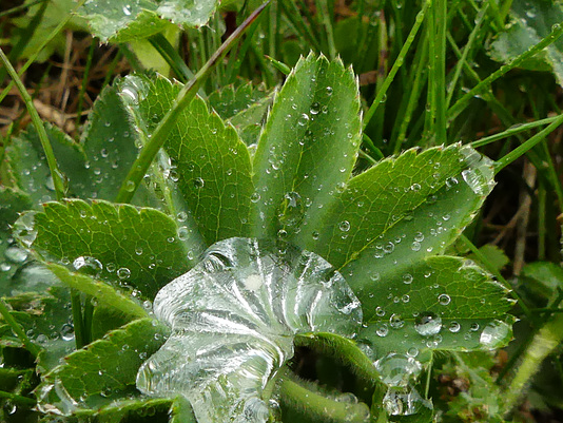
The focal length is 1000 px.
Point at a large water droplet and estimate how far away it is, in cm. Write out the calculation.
Position in the image: (240, 330)
Endpoints: (173, 396), (314, 254)
Span in the image = sqrt((314 - 173)**2 + (396 - 254)**2) = 200 px
Physical span ~ 2.7 cm
Distance from the camera = focal length * physical span / span in the image = 1000 * 2.7 / 200 = 13.5 cm
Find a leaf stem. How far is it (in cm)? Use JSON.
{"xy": [321, 404], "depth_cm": 14.3}
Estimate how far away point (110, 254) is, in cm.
13.5
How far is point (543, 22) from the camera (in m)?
0.187
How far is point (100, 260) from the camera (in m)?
0.135
